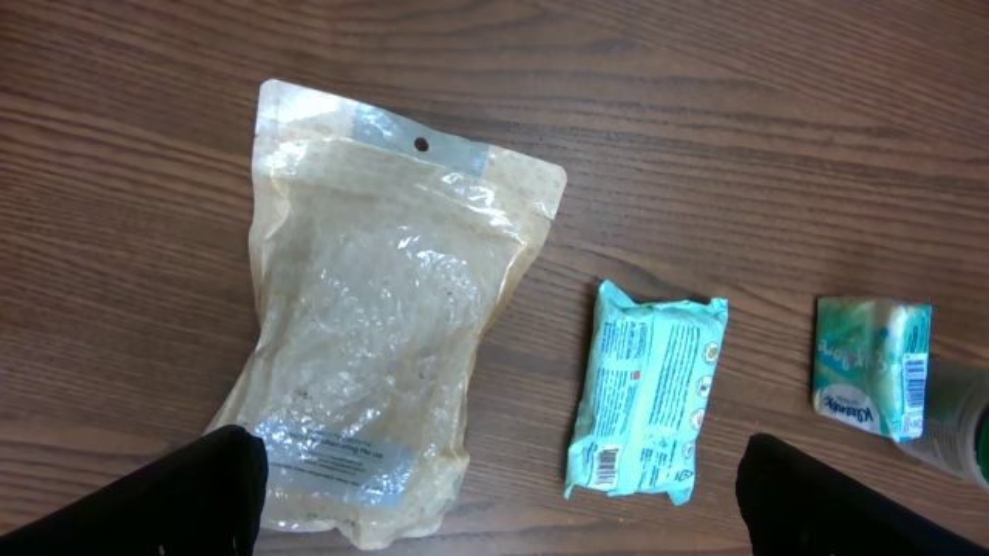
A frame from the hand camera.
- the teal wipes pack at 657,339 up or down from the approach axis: down
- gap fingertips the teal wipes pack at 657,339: 201 millimetres
